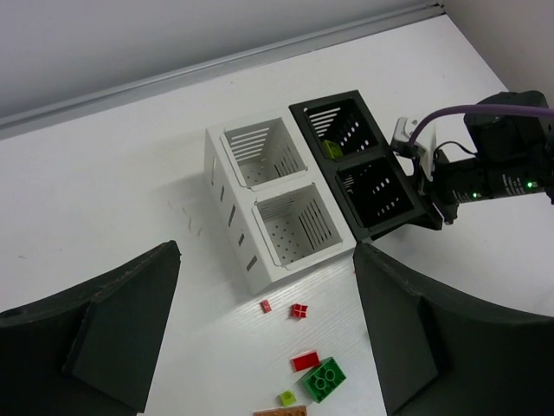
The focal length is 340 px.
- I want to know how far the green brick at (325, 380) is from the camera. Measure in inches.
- 16.7 inches.
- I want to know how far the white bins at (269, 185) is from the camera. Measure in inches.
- 14.8 inches.
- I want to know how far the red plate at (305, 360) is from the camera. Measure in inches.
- 17.1 inches.
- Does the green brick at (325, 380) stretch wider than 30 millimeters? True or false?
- True.
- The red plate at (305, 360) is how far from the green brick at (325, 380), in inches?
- 1.3 inches.
